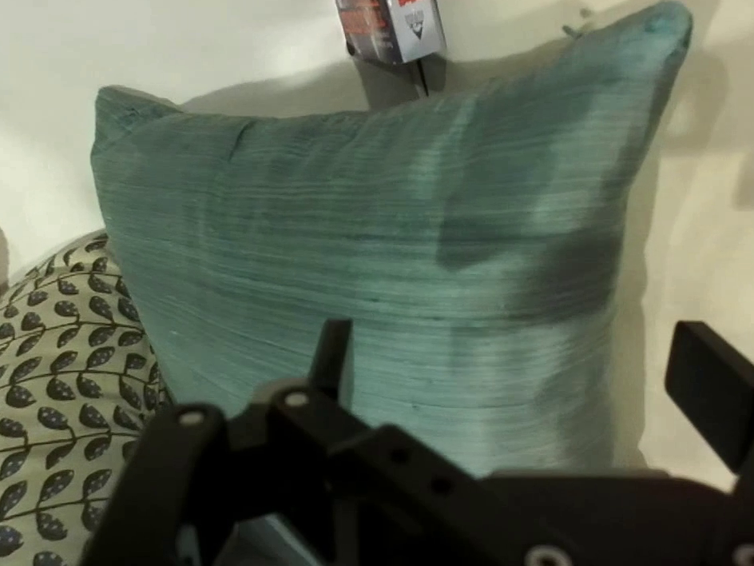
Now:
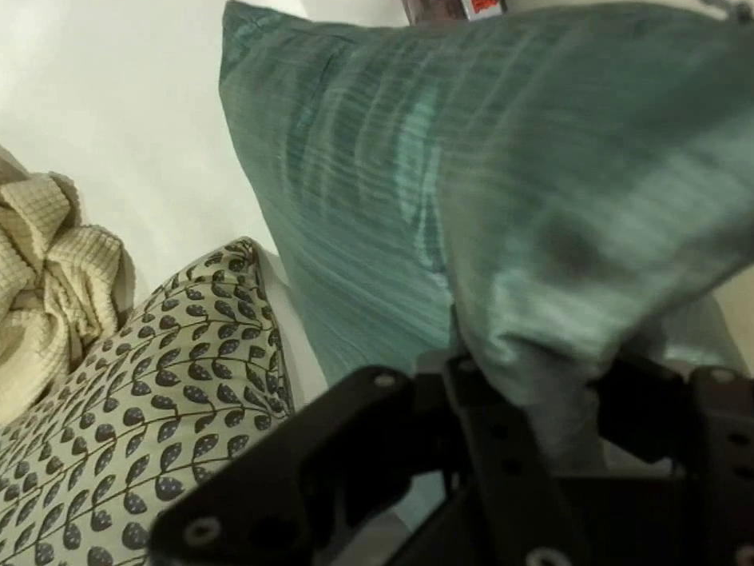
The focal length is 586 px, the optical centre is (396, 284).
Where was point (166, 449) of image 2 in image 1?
[8, 489]
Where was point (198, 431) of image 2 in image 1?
[50, 466]
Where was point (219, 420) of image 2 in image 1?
[77, 451]
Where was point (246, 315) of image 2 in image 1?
[127, 315]
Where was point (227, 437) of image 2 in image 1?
[84, 474]
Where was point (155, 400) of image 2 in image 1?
[2, 425]
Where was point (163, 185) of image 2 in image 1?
[36, 152]
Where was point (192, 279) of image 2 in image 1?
[68, 265]
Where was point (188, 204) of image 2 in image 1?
[68, 176]
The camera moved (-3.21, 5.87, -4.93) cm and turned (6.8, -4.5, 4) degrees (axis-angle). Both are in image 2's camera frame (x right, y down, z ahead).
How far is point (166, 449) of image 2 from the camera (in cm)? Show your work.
Same point in image 1: (8, 489)
Lens distortion: small
Without the rotation = (8, 489) rotated by (-6.8, 4.5, -4) degrees = (71, 585)
Disparity in y = 585 - 449 = 136 px
Pixels from centre = 585 - 284 = 301 px
Depth = (focal length * move down - pixels from centre * move ahead) / disparity = (586 * 5.87 - 301 * (-4.93)) / 136 = (3439.82 - (-1483.93)) / 136 = 4923.75 / 136 = 36.2 cm
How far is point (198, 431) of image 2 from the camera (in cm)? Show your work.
Same point in image 1: (50, 466)
Lens distortion: small
Without the rotation = (50, 466) rotated by (-6.8, 4.5, -4) degrees = (111, 559)
Disparity in y = 559 - 431 = 128 px
Pixels from centre = 559 - 284 = 275 px
Depth = (focal length * move down - pixels from centre * move ahead) / disparity = (586 * 5.87 - 275 * (-4.93)) / 128 = (3439.82 - (-1355.75)) / 128 = 4795.57 / 128 = 37.5 cm
